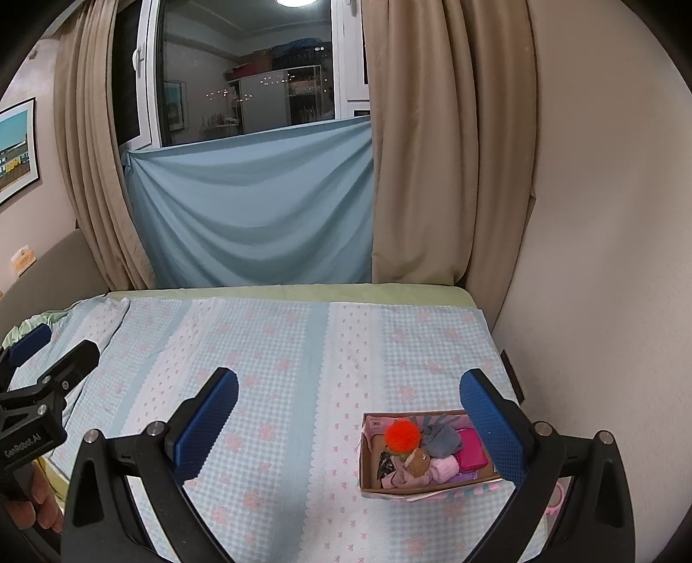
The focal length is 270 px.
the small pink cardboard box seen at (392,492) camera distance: 0.37 metres
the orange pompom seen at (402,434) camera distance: 0.47 metres
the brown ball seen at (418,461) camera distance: 0.43 metres
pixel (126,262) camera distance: 0.97 metres
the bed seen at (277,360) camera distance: 0.74 metres
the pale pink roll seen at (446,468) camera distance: 0.42 metres
